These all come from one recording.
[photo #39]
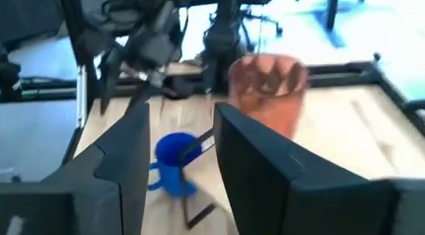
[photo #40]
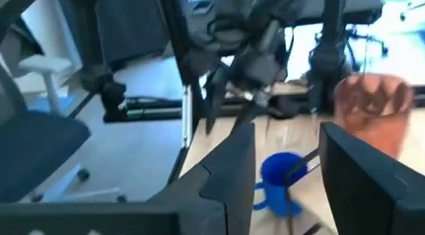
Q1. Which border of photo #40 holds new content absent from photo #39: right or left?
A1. left

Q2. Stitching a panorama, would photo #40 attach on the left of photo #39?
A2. yes

